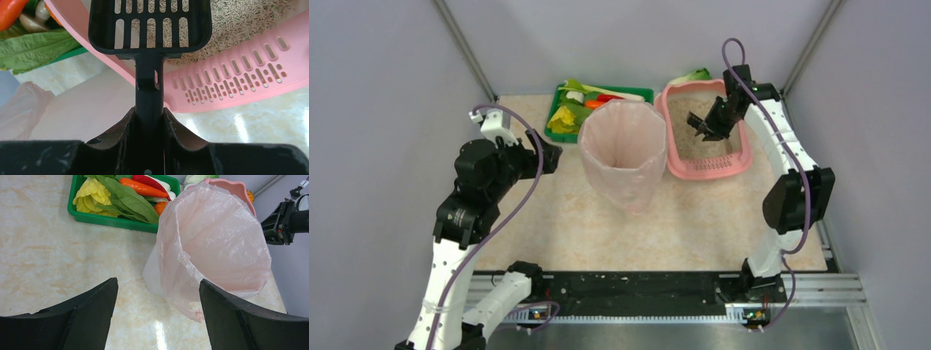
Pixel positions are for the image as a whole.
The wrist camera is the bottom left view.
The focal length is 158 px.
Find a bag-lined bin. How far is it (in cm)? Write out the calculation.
Location: (215, 236)
Edge pixels: (143, 277), (261, 226)
Apparent size = sqrt((261 - 143)^2 + (277 - 226)^2) = 129 px
Physical size: about 33.2 cm
Depth = focal length * physical size / apparent size = 158 * 33.2 / 129 = 40.7 cm
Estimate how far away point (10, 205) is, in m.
0.431
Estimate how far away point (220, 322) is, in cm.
9.8
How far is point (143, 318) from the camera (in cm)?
46.8
